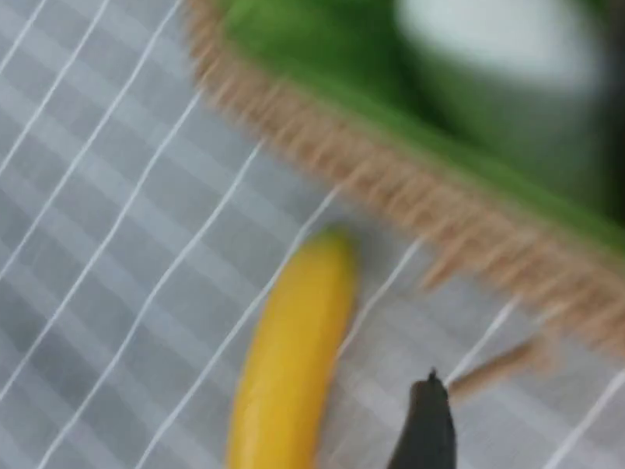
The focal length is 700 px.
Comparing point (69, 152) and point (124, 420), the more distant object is point (69, 152).
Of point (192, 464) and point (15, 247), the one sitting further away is point (15, 247).
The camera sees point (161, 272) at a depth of 14 inches.
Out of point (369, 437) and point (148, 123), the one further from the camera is point (148, 123).
